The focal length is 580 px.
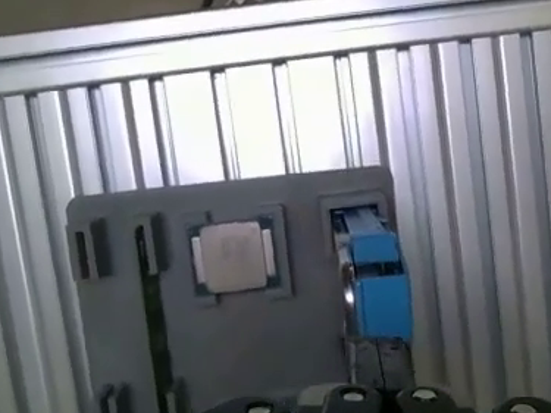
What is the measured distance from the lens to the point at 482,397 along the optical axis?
38.0 cm

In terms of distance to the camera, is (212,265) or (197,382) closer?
(212,265)

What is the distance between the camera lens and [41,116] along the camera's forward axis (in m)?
0.380

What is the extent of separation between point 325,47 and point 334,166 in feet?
0.247

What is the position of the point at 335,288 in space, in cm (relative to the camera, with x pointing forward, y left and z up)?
(37.1, -3.9, -5.2)

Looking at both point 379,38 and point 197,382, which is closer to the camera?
point 379,38

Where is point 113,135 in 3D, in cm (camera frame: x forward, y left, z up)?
(37.8, 10.2, 4.5)

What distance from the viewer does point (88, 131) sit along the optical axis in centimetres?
37.9

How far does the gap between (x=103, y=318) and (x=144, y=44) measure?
0.176 m

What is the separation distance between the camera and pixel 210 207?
0.370 m

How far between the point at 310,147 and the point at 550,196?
0.160 metres

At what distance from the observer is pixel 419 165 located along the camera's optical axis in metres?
0.368

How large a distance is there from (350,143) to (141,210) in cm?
13.8

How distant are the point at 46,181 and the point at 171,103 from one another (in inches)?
3.76

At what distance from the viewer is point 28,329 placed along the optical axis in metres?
0.397

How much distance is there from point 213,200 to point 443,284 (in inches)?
6.22

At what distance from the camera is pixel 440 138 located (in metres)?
0.364

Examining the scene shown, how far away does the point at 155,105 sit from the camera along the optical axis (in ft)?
1.229

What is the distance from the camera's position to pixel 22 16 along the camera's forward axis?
1.147 metres

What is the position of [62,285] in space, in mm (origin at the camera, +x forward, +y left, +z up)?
(393, 138, -51)
